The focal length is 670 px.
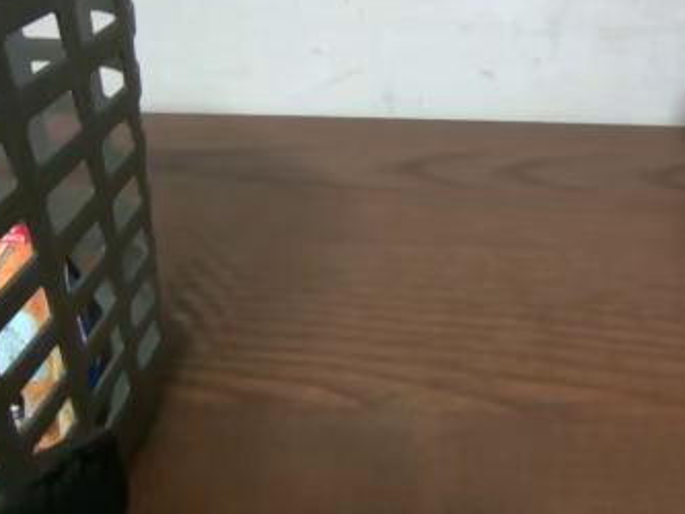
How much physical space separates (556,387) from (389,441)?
0.288 feet

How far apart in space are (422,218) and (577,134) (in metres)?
0.195

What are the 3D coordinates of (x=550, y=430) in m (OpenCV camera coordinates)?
(0.097, 0.081, 0.302)

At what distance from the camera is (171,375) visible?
35.5 centimetres

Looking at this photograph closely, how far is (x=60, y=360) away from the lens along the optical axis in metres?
0.247

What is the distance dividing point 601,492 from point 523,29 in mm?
402

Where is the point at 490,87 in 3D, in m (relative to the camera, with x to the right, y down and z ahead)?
(0.132, -0.151, 0.577)

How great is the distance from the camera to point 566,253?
0.414 metres

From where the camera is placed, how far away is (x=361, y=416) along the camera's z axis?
32.1cm

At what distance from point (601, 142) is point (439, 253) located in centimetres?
22.1

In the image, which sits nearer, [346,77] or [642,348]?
[642,348]

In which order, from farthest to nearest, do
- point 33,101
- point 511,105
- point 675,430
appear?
1. point 511,105
2. point 675,430
3. point 33,101

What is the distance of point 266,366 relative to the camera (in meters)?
0.353

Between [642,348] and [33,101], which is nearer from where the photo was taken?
[33,101]

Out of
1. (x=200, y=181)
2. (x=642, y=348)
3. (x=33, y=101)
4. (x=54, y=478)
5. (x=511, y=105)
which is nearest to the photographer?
(x=54, y=478)

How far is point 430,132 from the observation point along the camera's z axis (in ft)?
1.889

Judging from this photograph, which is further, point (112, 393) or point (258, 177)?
point (258, 177)

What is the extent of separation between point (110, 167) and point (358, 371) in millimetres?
155

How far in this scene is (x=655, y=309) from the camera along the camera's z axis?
36.4 cm

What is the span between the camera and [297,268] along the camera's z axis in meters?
0.423

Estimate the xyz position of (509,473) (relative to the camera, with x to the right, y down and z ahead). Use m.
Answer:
(0.073, 0.094, 0.286)

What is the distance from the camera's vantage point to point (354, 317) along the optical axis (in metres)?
0.379

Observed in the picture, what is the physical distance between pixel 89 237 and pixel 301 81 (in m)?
0.372
